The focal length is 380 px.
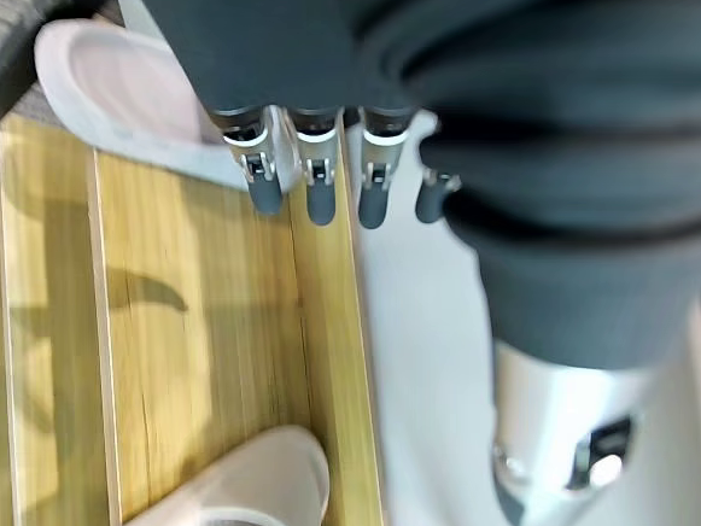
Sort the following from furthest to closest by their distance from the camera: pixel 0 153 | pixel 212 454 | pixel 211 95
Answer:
pixel 0 153 > pixel 212 454 > pixel 211 95

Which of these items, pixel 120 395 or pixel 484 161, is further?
pixel 120 395

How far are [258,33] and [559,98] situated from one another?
0.179ft

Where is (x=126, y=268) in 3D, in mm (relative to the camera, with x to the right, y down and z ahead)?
(-167, 5, 290)

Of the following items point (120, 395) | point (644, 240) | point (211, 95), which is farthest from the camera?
point (120, 395)

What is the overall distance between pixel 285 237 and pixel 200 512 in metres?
0.275

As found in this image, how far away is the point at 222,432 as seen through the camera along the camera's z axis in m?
0.329

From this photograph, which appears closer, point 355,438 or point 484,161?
point 484,161

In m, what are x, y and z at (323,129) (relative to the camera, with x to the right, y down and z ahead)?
(-0.009, -0.045, 0.131)

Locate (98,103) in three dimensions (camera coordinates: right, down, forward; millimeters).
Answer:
(-166, -105, 263)

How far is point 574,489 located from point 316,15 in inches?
4.68

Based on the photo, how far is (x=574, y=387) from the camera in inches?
2.85

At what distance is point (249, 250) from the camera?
1.295 feet

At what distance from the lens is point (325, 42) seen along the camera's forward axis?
0.073 m

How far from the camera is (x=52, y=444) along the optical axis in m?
0.357

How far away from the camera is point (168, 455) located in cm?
28.7

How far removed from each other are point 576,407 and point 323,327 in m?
0.365

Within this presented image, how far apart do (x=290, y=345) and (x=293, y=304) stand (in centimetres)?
4.7

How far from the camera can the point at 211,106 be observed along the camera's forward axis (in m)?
0.100

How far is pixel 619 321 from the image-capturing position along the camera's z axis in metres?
0.064

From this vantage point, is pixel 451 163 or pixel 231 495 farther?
pixel 231 495

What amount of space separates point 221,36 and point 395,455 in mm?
437

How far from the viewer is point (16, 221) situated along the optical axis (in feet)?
1.216
